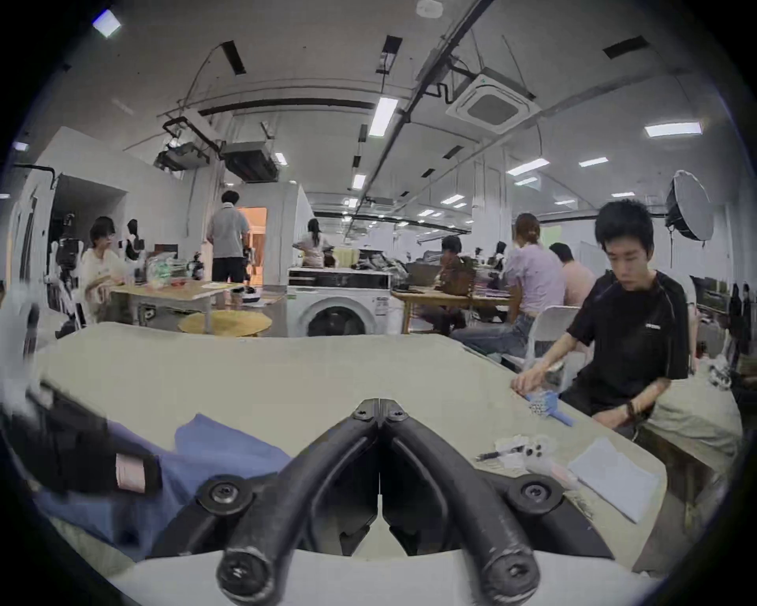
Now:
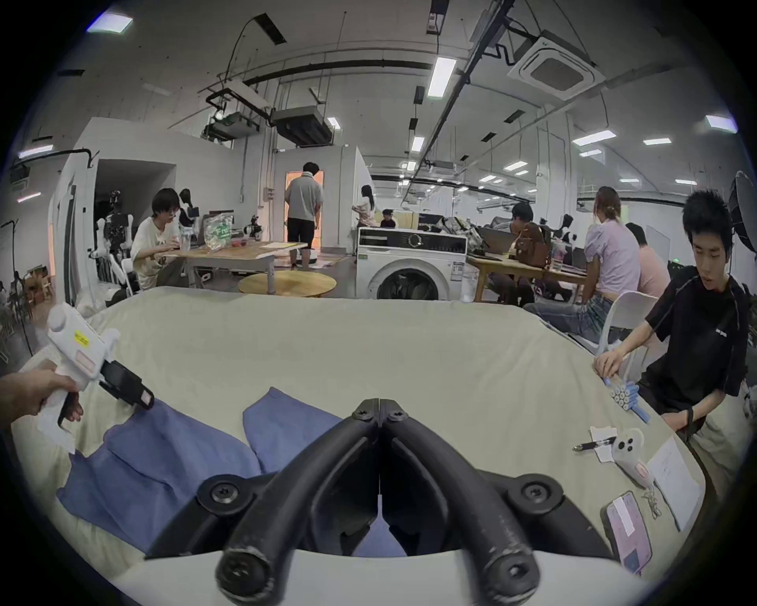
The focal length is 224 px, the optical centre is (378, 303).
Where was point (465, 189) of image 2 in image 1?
[405, 224]
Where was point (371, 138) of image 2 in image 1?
[315, 175]
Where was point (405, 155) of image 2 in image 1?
[347, 192]
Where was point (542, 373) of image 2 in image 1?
[449, 394]
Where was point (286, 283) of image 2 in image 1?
[225, 323]
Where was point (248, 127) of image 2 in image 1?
[198, 159]
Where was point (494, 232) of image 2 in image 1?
[421, 266]
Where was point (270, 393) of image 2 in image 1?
[197, 418]
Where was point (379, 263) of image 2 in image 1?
[307, 302]
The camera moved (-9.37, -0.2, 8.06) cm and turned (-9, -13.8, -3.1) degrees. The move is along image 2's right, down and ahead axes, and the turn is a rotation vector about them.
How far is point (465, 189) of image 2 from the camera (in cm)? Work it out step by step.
In image 1: (405, 224)
Lens distortion: too large to triangulate
Depth: about 661.8 cm
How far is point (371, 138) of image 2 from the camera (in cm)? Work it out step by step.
In image 1: (315, 175)
Lens distortion: too large to triangulate
Depth: about 616.8 cm
